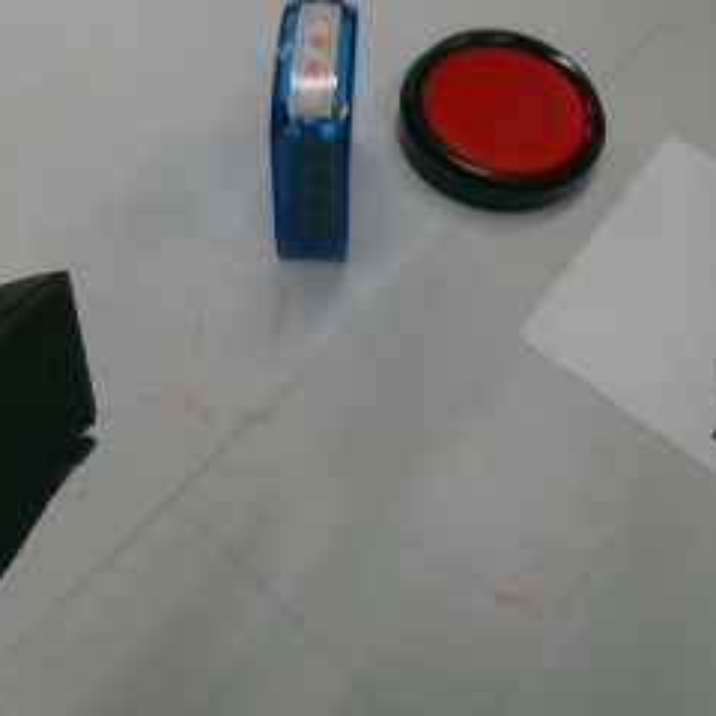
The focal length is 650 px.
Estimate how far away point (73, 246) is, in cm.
19.4
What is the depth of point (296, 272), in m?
0.196
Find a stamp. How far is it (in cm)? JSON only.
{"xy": [311, 141], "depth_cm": 16.0}
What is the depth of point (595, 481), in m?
0.176
